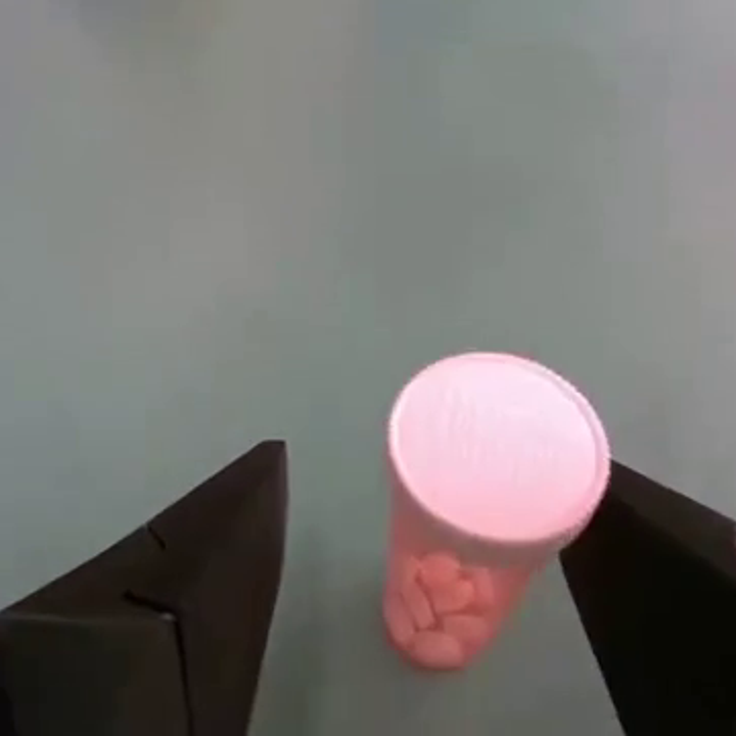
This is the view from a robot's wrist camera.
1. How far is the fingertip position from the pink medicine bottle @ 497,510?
roughly 0.040 m
